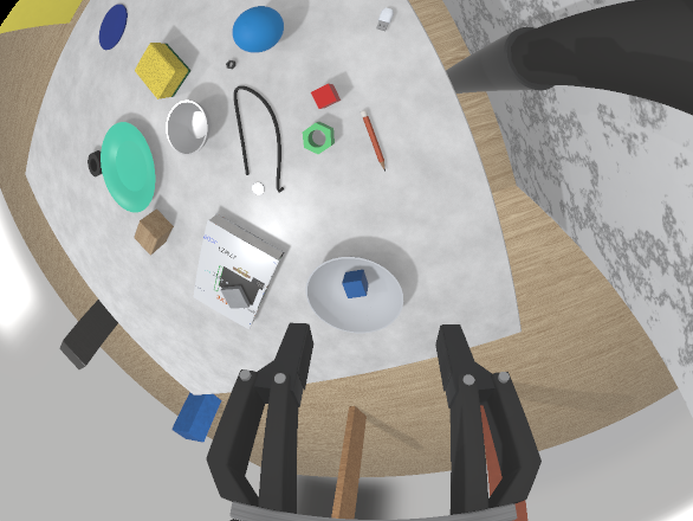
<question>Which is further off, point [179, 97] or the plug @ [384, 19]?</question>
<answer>point [179, 97]</answer>
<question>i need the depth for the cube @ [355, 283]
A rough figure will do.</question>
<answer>446 mm</answer>
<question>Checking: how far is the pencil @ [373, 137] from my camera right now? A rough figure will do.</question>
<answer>348 mm</answer>
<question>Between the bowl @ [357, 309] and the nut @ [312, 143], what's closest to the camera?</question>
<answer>the nut</answer>
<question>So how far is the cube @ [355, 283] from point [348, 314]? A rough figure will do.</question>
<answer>98 mm</answer>
